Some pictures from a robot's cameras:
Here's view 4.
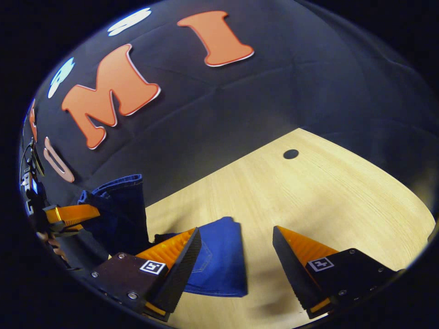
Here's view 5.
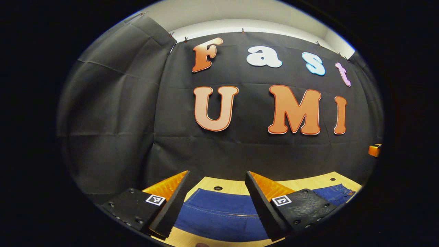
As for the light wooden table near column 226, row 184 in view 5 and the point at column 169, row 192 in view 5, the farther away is the light wooden table near column 226, row 184 in view 5.
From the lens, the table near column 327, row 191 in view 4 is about 10.4 inches away.
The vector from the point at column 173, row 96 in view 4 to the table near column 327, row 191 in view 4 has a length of 20.3 inches.
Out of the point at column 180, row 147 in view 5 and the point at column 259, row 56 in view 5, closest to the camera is the point at column 259, row 56 in view 5.
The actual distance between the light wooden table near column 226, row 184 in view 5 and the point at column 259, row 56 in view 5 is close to 37.6 inches.
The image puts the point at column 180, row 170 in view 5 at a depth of 29.5 inches.
